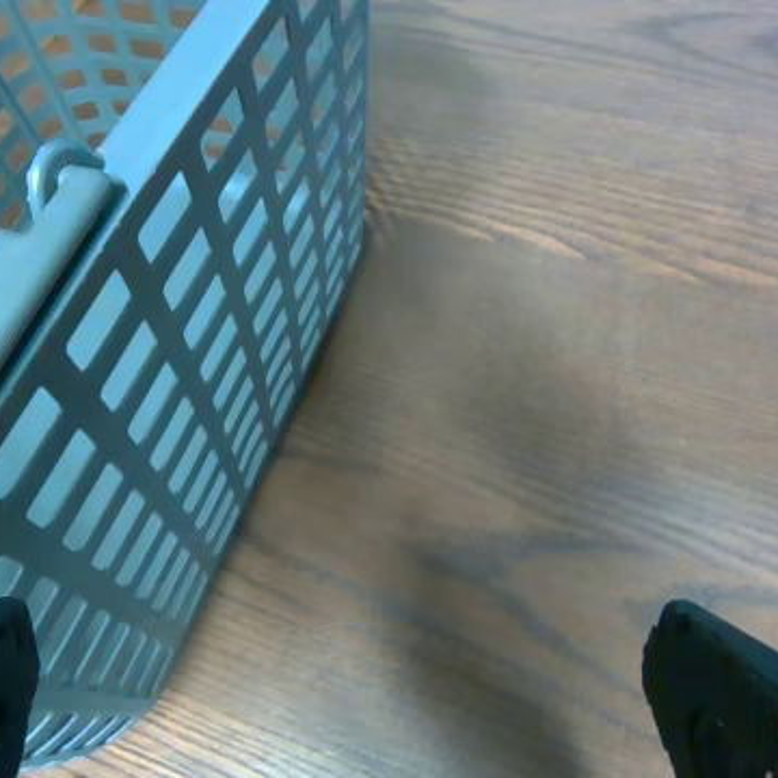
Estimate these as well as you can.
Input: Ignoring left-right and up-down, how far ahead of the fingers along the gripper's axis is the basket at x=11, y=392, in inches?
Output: ~1.7in.
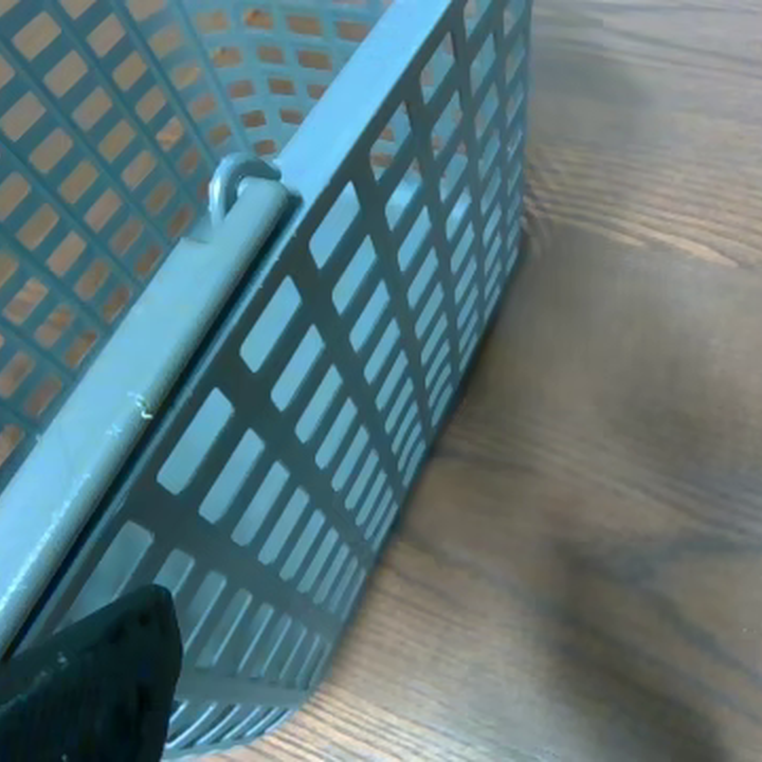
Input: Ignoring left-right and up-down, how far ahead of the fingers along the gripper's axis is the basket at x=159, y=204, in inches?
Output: ~15.1in.
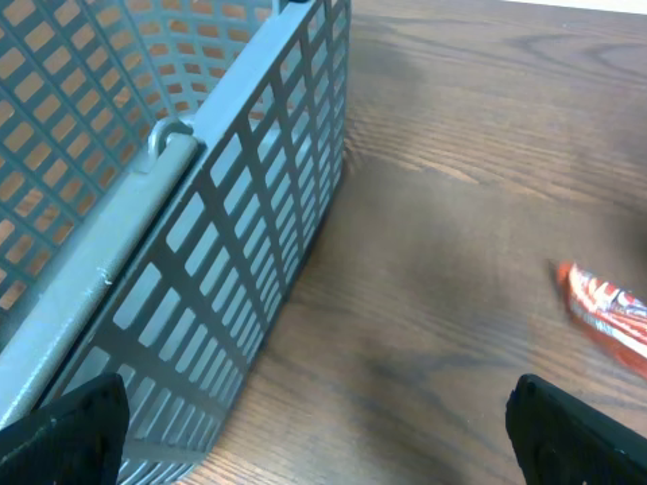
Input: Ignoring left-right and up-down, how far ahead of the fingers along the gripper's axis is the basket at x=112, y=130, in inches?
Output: ~15.0in.
